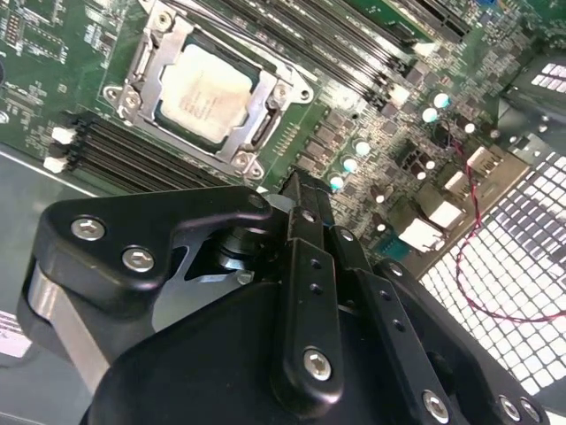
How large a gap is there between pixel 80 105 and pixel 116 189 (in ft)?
0.180

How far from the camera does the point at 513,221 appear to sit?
0.178m

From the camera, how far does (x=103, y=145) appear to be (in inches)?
8.23

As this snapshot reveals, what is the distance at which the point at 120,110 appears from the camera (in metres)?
0.197

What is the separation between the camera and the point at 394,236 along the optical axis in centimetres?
24.1

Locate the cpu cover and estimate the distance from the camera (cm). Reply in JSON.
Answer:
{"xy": [169, 40], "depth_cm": 17.7}

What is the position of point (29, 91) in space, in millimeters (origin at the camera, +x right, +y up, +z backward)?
(-143, 68, -197)

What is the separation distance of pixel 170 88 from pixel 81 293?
0.487ft

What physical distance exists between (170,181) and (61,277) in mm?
162

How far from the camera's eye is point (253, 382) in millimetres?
61

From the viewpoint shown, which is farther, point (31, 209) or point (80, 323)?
point (31, 209)

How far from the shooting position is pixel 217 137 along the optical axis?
0.666 ft

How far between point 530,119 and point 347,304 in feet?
0.546

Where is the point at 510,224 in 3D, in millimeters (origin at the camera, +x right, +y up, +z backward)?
(118, -7, -179)

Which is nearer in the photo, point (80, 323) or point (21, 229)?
point (80, 323)

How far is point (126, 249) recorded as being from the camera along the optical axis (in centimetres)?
7.1

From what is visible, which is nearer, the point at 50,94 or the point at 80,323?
the point at 80,323

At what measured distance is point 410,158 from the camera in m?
0.208
